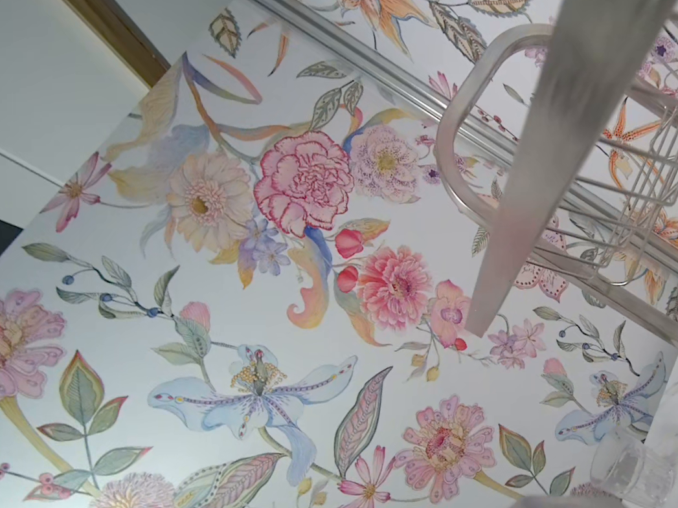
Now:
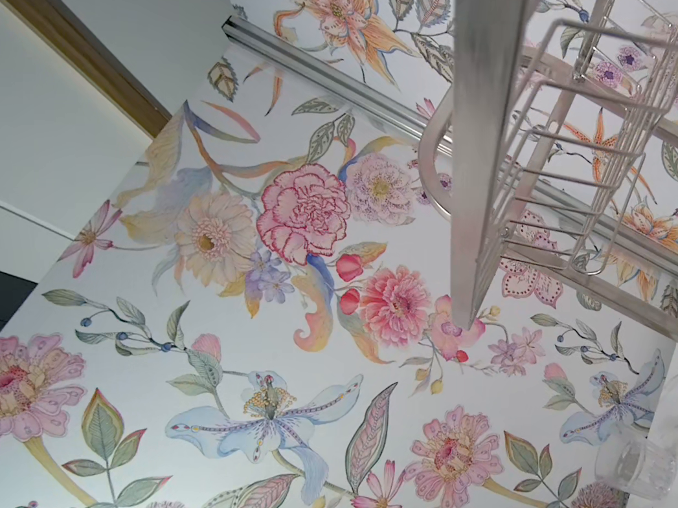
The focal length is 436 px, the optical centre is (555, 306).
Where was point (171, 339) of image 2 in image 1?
[158, 304]
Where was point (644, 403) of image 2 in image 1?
[642, 406]
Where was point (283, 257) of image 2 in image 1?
[280, 227]
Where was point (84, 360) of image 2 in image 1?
[65, 319]
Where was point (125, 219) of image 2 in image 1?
[115, 174]
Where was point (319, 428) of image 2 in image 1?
[309, 408]
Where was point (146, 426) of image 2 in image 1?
[127, 393]
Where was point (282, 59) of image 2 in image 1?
[289, 16]
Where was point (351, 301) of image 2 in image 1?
[349, 279]
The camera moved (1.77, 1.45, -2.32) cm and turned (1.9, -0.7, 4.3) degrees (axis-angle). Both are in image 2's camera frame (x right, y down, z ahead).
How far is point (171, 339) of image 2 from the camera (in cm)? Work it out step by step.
Same point in image 1: (158, 304)
Lens distortion: small
Without the rotation = (158, 304) rotated by (-1.9, 0.7, -4.3) degrees = (169, 348)
Disparity in y = 348 − 339 = 9 px, too small to triangulate
Depth ≈ 66.3 cm
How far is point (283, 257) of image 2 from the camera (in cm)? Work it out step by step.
Same point in image 1: (280, 227)
Lens distortion: small
Without the rotation = (280, 227) rotated by (-1.9, 0.7, -4.3) degrees = (284, 263)
Disparity in y = 263 − 257 = 6 px, too small to triangulate
Depth ≈ 72.4 cm
